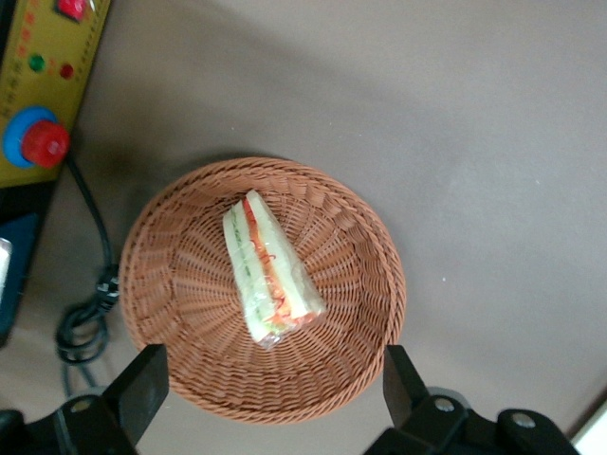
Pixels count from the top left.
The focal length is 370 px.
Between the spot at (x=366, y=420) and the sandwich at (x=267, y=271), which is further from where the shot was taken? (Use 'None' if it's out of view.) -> spot at (x=366, y=420)
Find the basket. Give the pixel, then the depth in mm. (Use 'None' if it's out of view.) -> (x=180, y=285), 416 mm
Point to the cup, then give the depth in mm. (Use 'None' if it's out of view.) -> None
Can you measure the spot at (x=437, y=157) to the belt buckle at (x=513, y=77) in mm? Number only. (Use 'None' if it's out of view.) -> None
